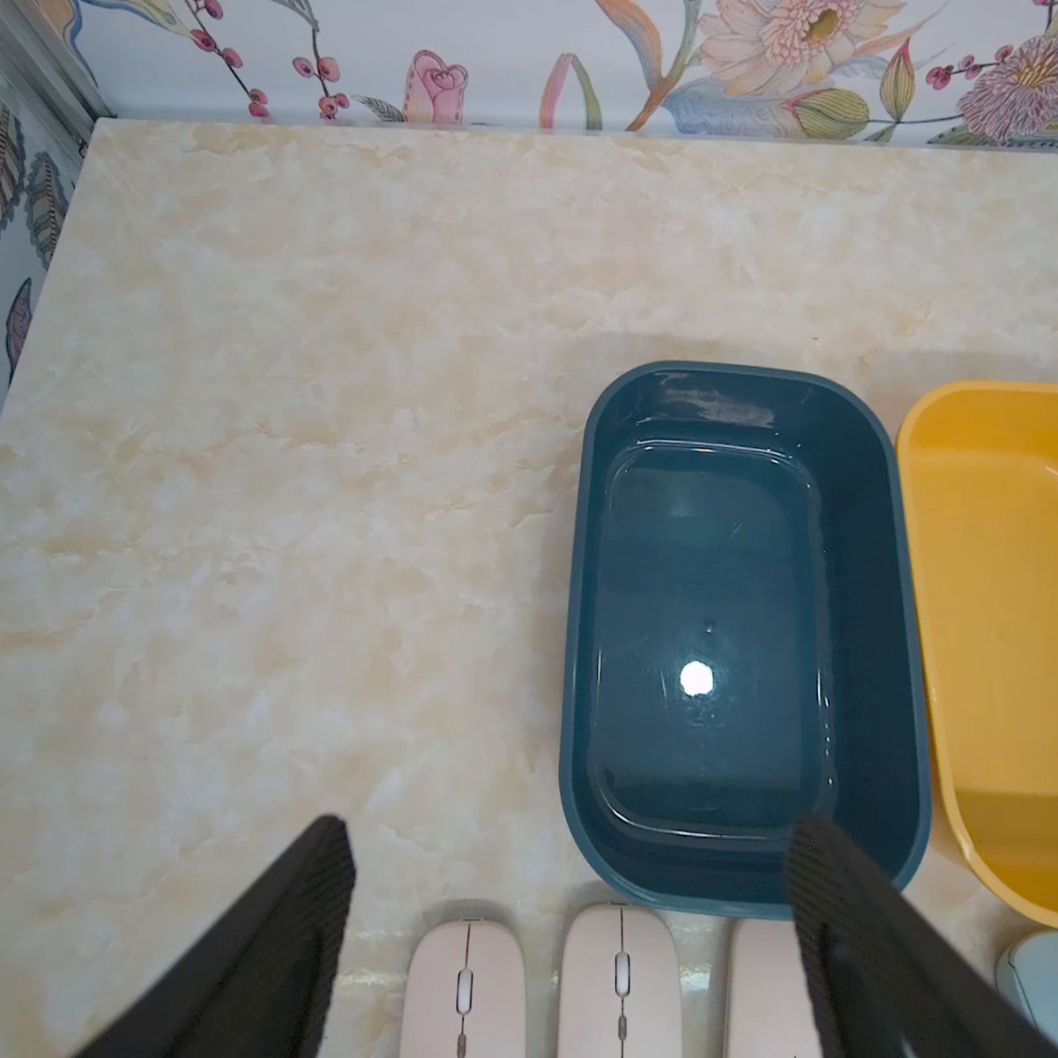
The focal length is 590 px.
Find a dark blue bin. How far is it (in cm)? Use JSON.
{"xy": [743, 666], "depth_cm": 33.5}
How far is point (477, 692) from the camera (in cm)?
32.9
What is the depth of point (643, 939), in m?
0.28
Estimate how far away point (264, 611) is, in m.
0.34
